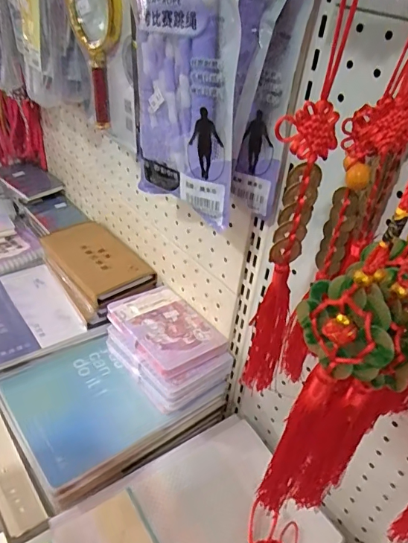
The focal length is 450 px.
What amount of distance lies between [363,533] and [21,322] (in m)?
0.510

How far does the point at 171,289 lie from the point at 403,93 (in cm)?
43.7

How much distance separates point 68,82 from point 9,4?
15.4 cm

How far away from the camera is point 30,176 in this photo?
883 mm

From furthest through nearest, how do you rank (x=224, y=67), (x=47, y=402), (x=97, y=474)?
(x=47, y=402) > (x=97, y=474) > (x=224, y=67)

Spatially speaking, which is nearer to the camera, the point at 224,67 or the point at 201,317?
the point at 224,67

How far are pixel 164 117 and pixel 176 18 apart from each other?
81mm

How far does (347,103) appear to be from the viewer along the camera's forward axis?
13.77 inches

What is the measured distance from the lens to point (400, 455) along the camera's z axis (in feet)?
1.379

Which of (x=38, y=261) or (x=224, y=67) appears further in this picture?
(x=38, y=261)

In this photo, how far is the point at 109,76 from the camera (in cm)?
47.8

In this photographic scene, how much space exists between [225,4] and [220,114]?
0.077m

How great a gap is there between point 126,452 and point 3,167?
25.21 inches

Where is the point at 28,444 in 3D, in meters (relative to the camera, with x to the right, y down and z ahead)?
(-0.205, 0.202, 0.534)

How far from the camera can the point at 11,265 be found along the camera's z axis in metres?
0.738

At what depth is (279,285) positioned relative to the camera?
309 mm

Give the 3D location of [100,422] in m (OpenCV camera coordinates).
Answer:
(-0.128, 0.187, 0.566)

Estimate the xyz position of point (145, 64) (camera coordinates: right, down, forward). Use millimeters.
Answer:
(-50, -178, 384)

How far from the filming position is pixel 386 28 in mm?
310

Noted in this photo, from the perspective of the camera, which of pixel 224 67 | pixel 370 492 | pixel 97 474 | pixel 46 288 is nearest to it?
pixel 224 67

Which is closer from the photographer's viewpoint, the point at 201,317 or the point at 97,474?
the point at 97,474

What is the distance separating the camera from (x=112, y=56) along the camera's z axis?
46.1 centimetres

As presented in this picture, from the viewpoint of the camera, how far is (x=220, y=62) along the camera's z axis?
0.332 metres
